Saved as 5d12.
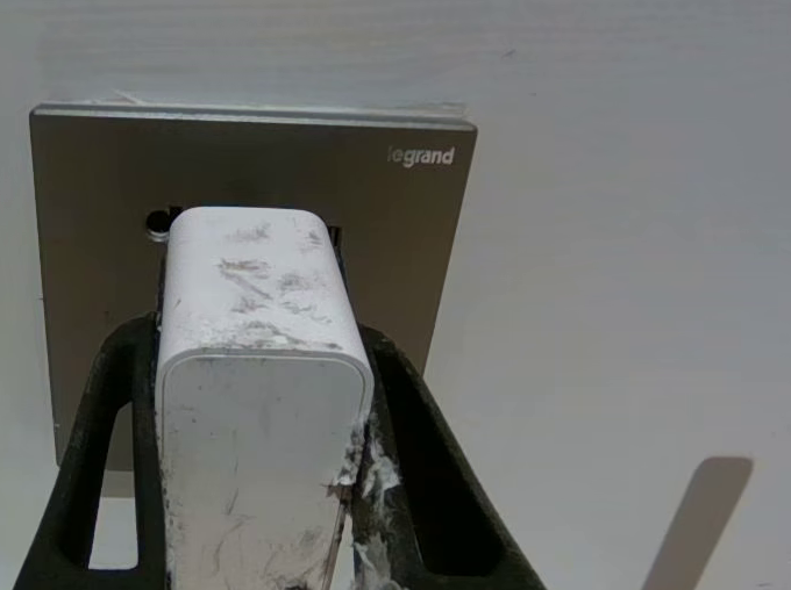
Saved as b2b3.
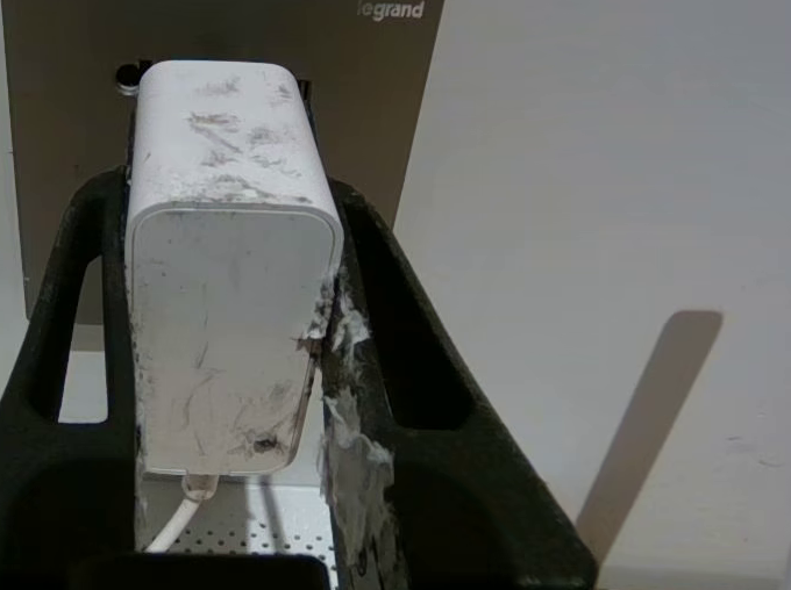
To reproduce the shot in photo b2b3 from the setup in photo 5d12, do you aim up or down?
down
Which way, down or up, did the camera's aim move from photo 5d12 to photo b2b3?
down
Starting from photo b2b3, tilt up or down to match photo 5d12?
up
